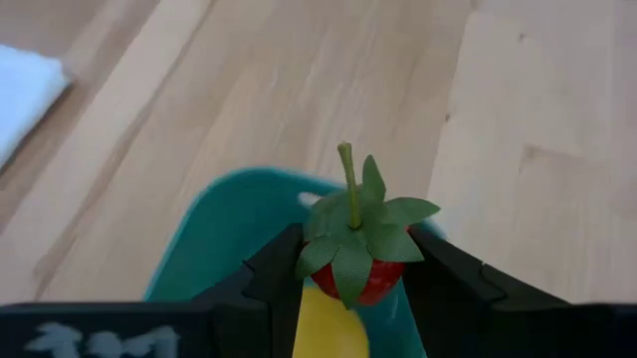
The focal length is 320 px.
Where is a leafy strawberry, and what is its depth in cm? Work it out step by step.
Position in the image: (359, 248)
Opposite edges: (311, 209), (422, 257)
Span in pixels = sqrt((422 - 311)**2 + (257 - 209)**2) = 121 px
Real span ~ 3.3 cm
Depth = focal length * real span / span in pixels = 320 * 3.3 / 121 = 8.7 cm
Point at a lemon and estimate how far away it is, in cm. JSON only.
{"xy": [330, 329], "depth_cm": 12.5}
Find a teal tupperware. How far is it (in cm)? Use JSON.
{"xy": [249, 205], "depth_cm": 14.3}
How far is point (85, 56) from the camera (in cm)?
24.2
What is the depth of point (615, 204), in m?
0.171
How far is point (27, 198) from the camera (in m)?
0.200
